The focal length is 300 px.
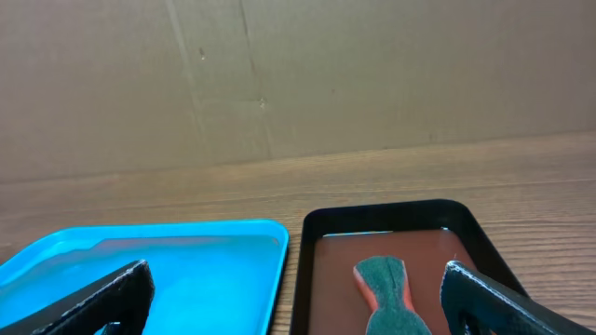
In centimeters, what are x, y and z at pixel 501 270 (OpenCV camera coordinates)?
(17.9, 9.0, 25.9)

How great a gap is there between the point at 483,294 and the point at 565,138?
64.1 cm

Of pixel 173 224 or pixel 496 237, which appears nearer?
pixel 496 237

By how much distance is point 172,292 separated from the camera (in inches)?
13.56

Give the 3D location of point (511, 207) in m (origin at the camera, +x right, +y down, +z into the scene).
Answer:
(0.280, 0.053, 0.387)

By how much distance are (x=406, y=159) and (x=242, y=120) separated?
337 mm

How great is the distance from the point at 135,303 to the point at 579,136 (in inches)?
28.08

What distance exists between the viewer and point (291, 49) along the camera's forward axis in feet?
1.85

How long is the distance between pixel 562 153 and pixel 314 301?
48.5 cm

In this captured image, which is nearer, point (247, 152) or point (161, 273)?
point (161, 273)

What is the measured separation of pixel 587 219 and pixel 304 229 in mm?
329

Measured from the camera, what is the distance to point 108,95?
0.66 m

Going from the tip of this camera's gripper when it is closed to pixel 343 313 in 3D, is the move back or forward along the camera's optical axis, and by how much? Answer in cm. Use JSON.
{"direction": "forward", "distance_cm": 18.9}

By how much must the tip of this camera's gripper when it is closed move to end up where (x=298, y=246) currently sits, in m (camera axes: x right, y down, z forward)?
(0.004, 0.067, 0.290)

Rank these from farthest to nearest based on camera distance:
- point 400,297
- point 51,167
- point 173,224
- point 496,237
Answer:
point 51,167 > point 173,224 > point 496,237 > point 400,297

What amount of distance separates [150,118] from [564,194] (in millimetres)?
743

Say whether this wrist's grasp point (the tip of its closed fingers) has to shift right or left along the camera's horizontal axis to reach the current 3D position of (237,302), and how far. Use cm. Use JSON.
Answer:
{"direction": "left", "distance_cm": 6.1}

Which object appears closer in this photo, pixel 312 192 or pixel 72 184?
pixel 312 192

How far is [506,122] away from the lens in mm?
564

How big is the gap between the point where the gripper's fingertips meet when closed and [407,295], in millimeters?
221

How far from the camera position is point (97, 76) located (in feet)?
2.11

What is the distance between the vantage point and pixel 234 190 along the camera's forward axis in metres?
0.56

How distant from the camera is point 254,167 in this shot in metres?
0.64

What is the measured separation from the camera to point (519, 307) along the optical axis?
0.06 meters

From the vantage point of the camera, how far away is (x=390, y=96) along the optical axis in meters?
0.57

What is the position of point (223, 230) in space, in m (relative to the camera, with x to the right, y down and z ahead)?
(-0.102, 0.091, 0.430)

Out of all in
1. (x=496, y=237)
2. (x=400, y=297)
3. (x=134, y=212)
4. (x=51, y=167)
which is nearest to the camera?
(x=400, y=297)
